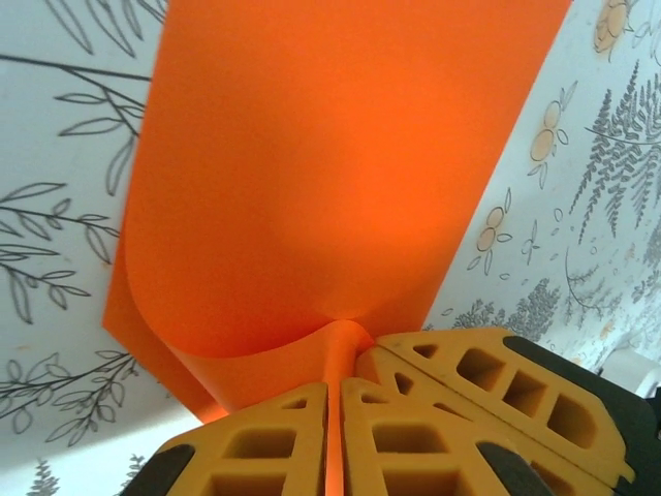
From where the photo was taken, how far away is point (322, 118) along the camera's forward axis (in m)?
0.084

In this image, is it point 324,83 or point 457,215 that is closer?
point 324,83

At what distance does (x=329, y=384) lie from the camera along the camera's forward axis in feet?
0.317

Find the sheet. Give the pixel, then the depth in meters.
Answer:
(331, 187), 0.092 meters

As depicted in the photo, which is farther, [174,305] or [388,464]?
[174,305]

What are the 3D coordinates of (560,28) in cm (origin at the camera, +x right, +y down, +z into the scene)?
(6.9, -6.4, 11.8)

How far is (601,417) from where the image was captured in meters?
0.097

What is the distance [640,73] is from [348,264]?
14.9 centimetres

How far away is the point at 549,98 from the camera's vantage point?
0.129m

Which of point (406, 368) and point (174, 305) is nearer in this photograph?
point (174, 305)

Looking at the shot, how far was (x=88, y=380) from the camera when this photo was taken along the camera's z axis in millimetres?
77

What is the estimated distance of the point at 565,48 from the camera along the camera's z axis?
12.4 cm

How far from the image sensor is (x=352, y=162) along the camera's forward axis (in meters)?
0.093

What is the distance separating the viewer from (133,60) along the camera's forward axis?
2.40 inches

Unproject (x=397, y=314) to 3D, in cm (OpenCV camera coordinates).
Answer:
(2.2, 2.0, 12.6)

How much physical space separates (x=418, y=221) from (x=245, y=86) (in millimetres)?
63

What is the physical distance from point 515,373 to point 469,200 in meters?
0.051
